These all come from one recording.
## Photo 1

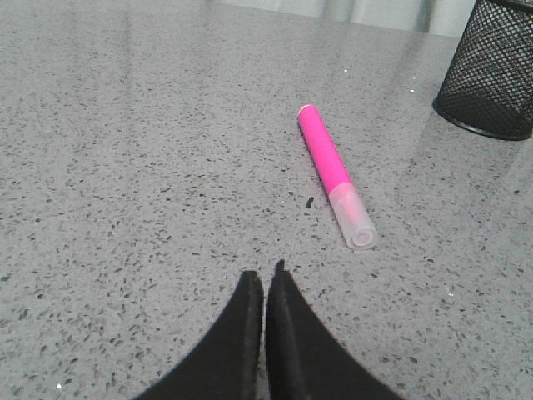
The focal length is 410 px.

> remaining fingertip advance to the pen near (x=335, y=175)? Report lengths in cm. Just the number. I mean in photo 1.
11.6
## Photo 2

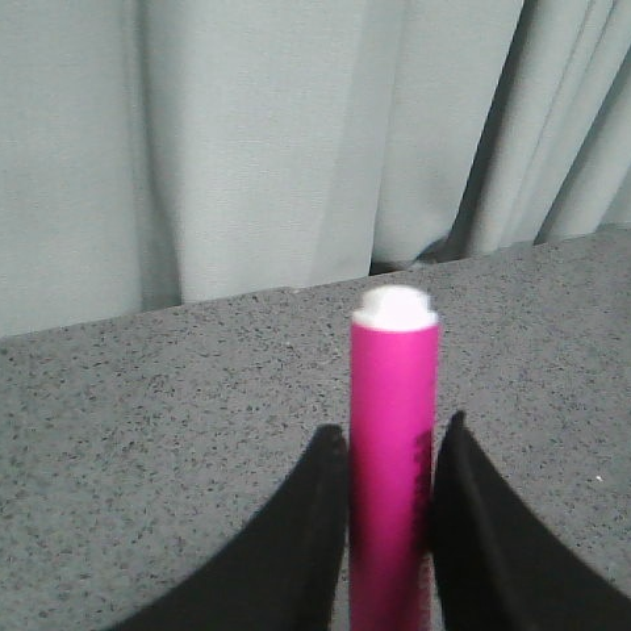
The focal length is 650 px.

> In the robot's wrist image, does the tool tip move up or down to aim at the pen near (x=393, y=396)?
up
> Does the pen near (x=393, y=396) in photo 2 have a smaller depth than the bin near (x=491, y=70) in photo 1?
yes
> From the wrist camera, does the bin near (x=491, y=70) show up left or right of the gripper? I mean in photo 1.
right
